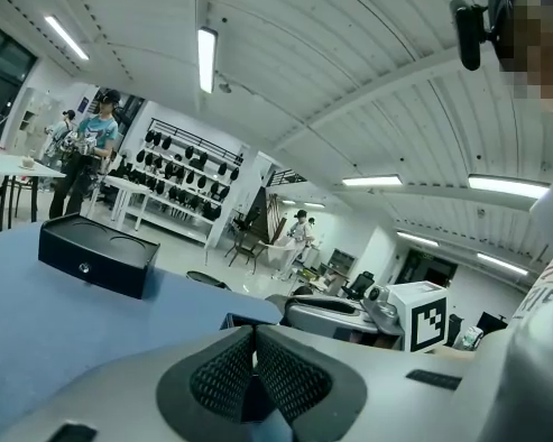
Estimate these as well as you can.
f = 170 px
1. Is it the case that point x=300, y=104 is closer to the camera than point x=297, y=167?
yep
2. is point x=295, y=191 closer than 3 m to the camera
nope
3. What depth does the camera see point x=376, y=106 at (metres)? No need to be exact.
1.7
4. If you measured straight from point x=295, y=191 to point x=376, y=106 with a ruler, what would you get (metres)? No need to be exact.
3.3
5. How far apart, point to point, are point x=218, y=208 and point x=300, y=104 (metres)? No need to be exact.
2.2
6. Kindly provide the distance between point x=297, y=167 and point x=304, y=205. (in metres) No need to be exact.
1.3
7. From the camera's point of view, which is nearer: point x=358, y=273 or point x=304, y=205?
point x=358, y=273
